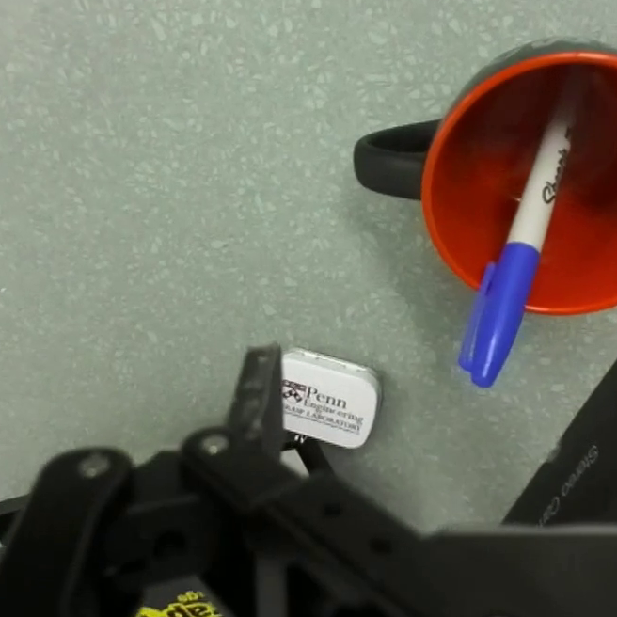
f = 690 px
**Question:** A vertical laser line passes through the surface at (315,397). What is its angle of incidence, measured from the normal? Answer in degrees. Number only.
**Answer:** 1

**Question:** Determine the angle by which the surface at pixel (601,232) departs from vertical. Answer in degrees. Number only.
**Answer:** 6

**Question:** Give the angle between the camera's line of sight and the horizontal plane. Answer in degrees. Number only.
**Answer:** 57

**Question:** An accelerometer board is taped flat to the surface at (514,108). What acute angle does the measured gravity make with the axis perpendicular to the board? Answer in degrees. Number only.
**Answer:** 7

